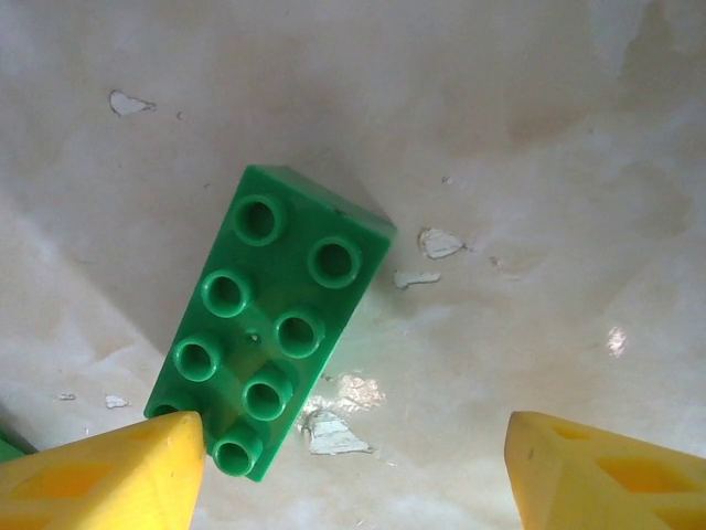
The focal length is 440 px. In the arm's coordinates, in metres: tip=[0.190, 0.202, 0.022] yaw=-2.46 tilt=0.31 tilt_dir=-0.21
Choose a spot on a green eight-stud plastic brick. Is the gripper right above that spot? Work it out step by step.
Green eight-stud plastic brick: pixel (277, 326)
Spot straight below the gripper: (368, 396)
Gap right in the picture ≈ -0.014 m
Gap up in the picture ≈ 0.026 m
Picture right, in the arm's axes = (cos(yaw), sin(yaw)) = (cos(-2.46), sin(-2.46)) = (-0.777, -0.630)
Picture up, in the arm's axes = (-sin(yaw), cos(yaw)) = (0.630, -0.777)
Move = gap right × picture right + gap up × picture up = -0.014 × (-0.777, -0.630) + 0.026 × (0.630, -0.777) = (0.027, -0.011) m
New position = tip + move = (0.190, 0.202) + (0.027, -0.011) = (0.217, 0.191) m
Distance to move = √(0.027² + (-0.011)²) = 0.029 m
Lined up (within 0.02 m)? 0.029 ≥ 0.02, so no
